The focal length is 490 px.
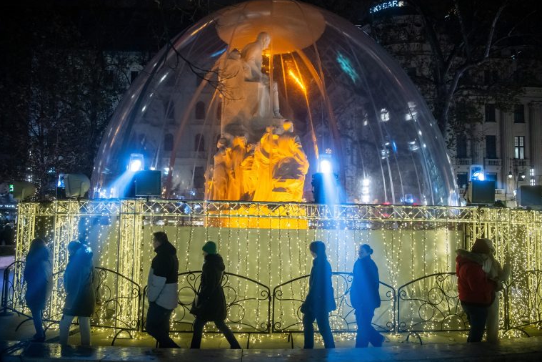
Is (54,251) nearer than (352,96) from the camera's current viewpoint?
Yes

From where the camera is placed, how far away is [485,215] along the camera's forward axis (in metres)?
9.50

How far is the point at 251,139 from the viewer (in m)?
13.6

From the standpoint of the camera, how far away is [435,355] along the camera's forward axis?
5353 millimetres

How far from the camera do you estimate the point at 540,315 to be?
933 cm

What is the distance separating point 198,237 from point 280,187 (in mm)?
3478

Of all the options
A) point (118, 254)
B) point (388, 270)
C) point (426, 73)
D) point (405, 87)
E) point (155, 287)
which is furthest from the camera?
point (426, 73)

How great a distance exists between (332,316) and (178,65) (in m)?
9.88

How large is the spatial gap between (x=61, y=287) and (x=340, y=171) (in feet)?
47.3

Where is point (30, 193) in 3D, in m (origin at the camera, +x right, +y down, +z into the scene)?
(-5.34, 0.28, 10.92)

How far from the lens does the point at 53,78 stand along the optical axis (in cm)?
2239

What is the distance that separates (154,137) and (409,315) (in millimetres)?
10222

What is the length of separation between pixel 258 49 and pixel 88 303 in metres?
9.46

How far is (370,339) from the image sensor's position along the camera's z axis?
680cm

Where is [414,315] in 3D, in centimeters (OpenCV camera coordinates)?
(283, 265, 969)

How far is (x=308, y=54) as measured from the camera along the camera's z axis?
1689 centimetres

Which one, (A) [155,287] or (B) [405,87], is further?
(B) [405,87]

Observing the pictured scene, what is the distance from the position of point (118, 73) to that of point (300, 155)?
50.9ft

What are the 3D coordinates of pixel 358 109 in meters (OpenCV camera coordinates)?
(3.28, -2.70, 18.50)

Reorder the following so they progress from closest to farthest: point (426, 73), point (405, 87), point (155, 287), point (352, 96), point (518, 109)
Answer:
point (155, 287) → point (405, 87) → point (352, 96) → point (426, 73) → point (518, 109)

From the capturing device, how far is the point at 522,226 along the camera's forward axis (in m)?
10.6

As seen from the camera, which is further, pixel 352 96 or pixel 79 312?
pixel 352 96

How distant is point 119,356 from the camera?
5.22m
